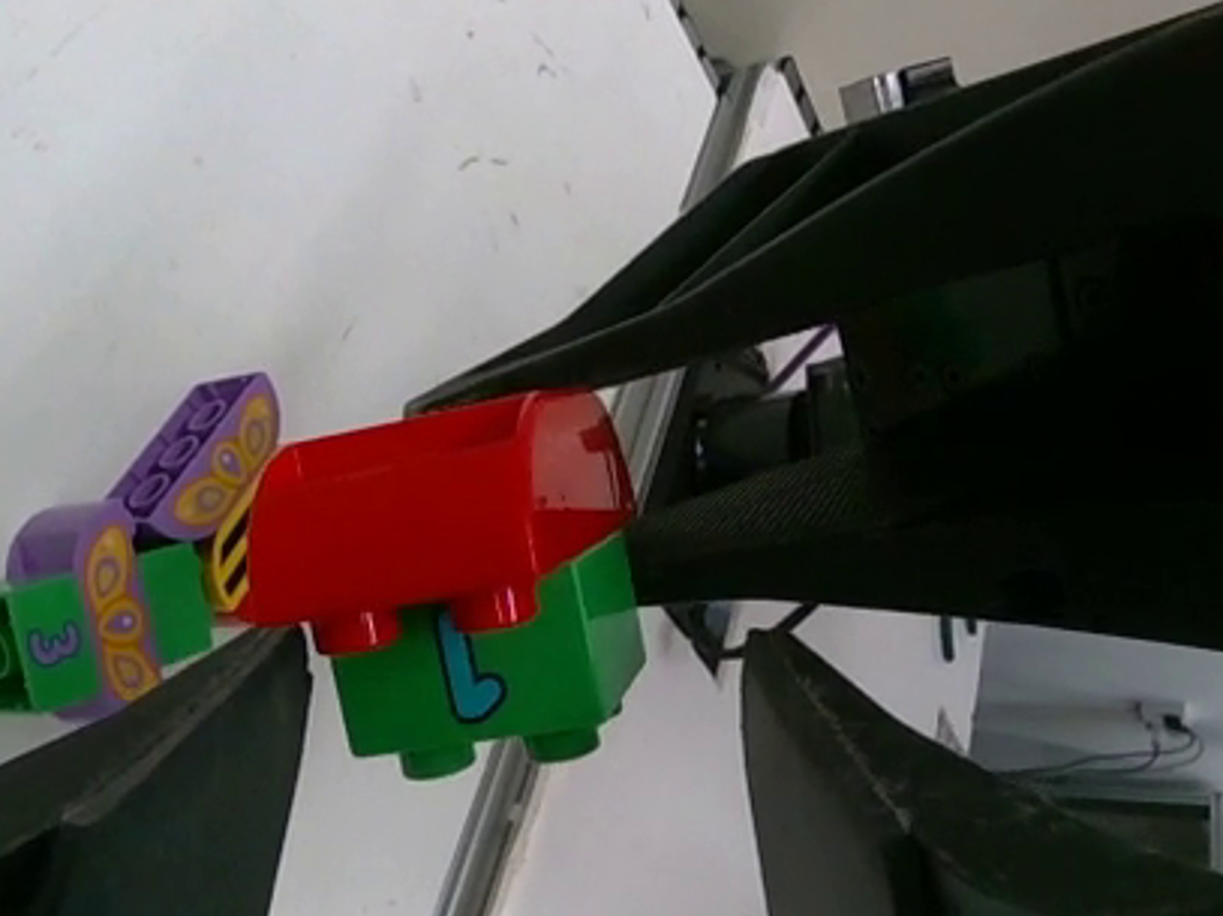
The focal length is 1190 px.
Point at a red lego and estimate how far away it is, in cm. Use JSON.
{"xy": [458, 506], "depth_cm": 12.5}
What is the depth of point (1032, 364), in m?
0.166
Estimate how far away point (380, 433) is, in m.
0.134
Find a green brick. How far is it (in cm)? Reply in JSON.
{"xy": [19, 644], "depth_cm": 28.8}
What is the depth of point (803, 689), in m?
0.117
